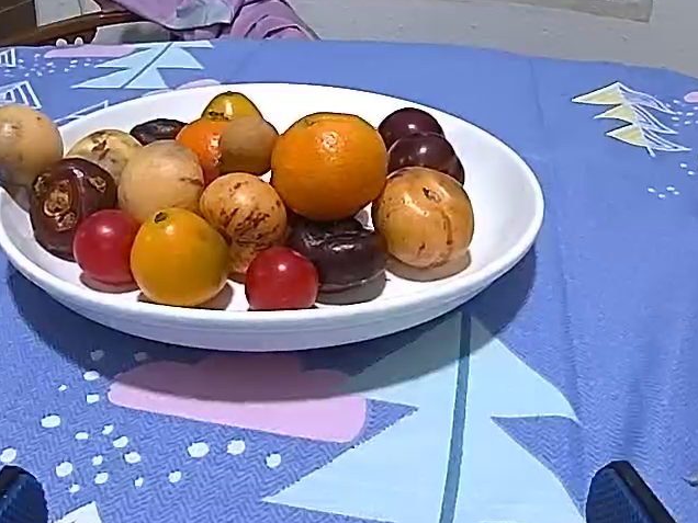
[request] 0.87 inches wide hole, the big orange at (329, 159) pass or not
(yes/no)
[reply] No.
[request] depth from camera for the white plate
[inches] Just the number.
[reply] 13.1
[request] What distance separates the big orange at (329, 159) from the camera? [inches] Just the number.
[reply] 10.3
